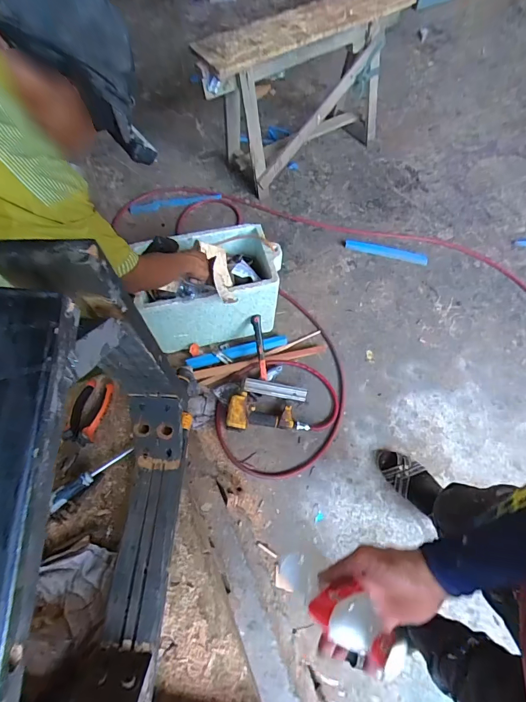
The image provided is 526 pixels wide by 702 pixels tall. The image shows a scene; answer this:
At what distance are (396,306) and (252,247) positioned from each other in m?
0.57

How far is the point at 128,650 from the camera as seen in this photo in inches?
17.16

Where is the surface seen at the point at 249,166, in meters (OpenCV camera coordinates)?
(-0.059, -0.787, 1.606)

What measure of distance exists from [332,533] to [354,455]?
0.743 feet

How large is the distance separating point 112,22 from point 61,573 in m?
0.73

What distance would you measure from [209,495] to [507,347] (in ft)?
3.60

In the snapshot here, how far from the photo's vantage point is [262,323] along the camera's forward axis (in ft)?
4.09

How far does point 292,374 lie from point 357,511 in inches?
17.52

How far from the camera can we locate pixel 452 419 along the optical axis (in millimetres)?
1196

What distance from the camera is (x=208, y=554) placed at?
0.52 m

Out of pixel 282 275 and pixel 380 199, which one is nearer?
pixel 282 275

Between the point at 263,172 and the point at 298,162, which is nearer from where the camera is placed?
the point at 263,172

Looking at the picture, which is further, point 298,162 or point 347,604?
point 298,162

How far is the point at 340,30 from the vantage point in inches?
52.94

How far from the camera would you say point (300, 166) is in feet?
5.78

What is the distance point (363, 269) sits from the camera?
1.42 meters

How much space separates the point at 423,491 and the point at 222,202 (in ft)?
4.41

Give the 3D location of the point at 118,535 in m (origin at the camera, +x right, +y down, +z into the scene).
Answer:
(-0.207, 0.263, 0.536)

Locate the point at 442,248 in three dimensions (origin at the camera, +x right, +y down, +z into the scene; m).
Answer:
(0.697, -0.398, 1.455)

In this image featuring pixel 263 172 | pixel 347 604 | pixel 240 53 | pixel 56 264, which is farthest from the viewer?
pixel 263 172

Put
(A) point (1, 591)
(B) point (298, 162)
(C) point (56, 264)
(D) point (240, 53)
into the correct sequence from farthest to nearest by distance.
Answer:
(B) point (298, 162)
(D) point (240, 53)
(C) point (56, 264)
(A) point (1, 591)

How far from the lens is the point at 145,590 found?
467mm

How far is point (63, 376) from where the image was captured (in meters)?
0.20
